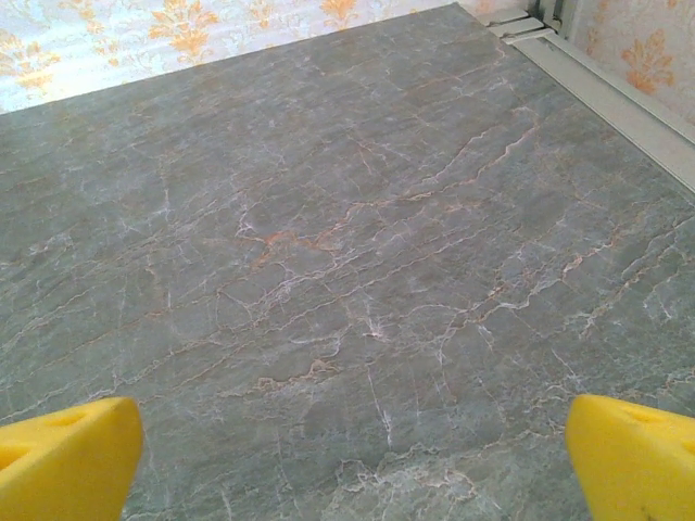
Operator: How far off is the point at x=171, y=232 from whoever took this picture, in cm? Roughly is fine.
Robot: About 25 cm.
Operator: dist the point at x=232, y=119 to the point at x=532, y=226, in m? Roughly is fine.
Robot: approx 0.23 m
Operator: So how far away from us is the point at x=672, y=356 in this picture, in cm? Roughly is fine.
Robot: 16 cm from the camera.
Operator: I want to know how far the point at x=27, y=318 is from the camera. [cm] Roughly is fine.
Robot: Depth: 22 cm.
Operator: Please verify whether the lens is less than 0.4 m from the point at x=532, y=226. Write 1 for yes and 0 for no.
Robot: 1
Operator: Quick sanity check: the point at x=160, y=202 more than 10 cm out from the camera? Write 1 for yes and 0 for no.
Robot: 1
